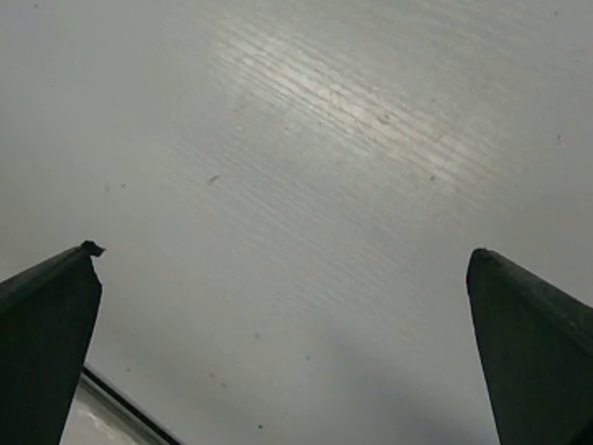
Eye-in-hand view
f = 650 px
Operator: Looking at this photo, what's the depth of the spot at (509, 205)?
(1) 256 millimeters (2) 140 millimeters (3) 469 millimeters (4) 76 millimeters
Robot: 1
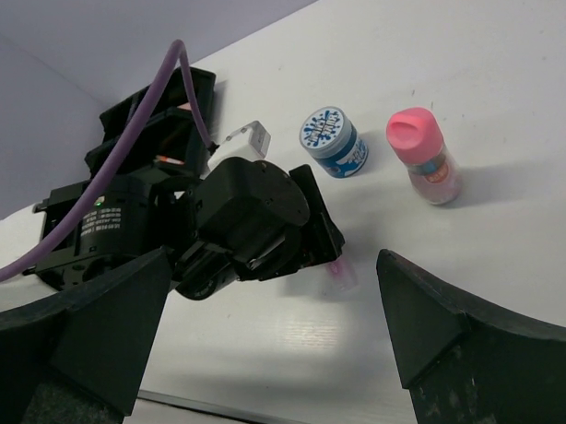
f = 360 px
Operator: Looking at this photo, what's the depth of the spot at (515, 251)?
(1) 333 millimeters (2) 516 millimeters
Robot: 1
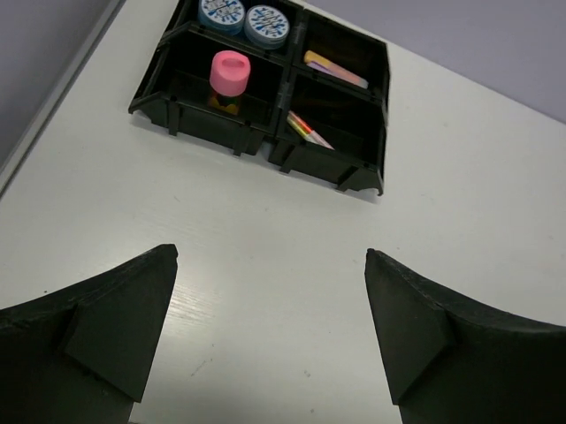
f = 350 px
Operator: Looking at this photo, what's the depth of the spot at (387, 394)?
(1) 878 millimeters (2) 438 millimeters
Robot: 2
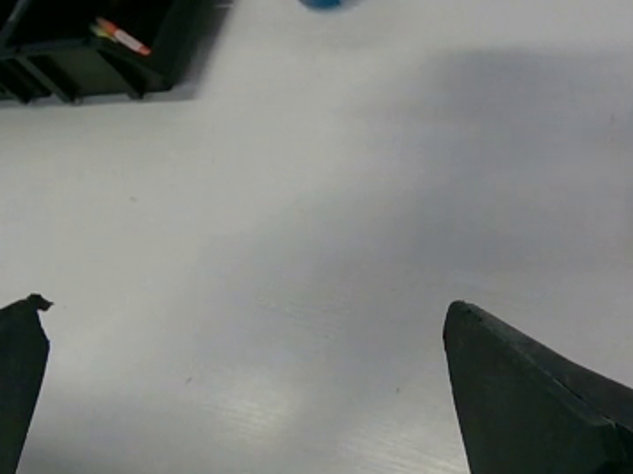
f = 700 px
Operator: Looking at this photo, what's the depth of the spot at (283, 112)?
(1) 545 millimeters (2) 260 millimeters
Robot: 1
